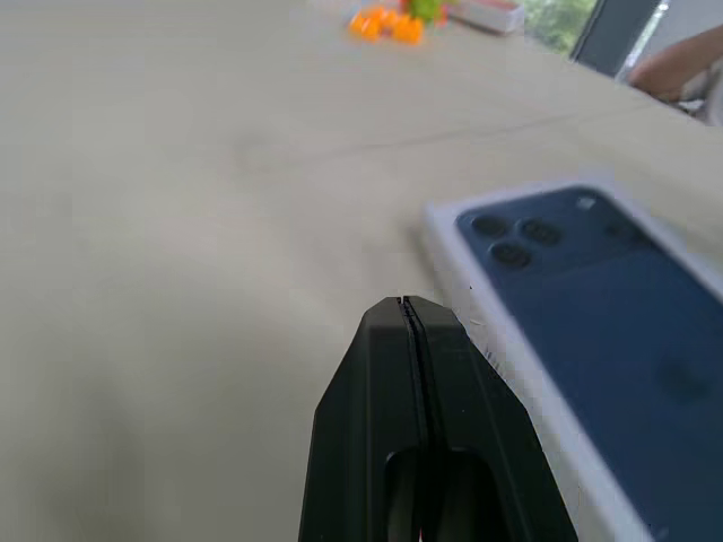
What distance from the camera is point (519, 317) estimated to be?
5.38 inches

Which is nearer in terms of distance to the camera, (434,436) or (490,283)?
(434,436)

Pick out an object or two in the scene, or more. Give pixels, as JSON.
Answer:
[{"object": "lid", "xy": [588, 294]}]

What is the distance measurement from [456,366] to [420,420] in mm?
11

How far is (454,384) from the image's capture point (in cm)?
6.5

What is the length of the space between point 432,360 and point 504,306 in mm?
81

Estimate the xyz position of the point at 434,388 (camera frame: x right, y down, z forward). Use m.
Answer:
(0.011, 0.017, 0.064)

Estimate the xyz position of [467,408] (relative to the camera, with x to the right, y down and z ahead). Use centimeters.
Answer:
(1.5, 1.9, 6.2)

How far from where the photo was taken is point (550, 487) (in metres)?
0.056

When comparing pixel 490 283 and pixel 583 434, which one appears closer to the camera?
pixel 583 434

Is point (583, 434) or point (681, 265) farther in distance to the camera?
point (681, 265)

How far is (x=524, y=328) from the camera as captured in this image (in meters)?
0.134

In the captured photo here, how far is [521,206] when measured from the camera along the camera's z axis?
0.613 feet

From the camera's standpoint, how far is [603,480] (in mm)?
103

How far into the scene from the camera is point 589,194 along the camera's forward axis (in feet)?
0.661

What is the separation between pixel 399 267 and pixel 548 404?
91 mm

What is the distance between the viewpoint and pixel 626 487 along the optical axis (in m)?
0.102
